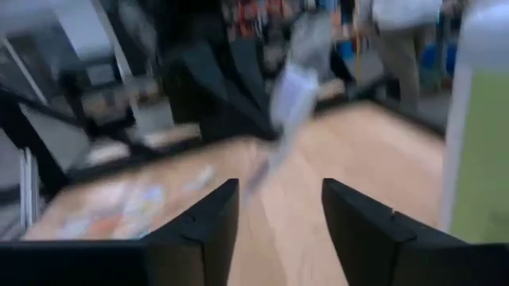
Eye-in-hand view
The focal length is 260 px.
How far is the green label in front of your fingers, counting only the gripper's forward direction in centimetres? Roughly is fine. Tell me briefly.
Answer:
About 7 cm.
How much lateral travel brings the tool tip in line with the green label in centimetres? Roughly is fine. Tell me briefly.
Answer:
16 cm right to line up with the green label.
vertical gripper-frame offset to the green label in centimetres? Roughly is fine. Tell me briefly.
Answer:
Moving 7 cm down aligns it.
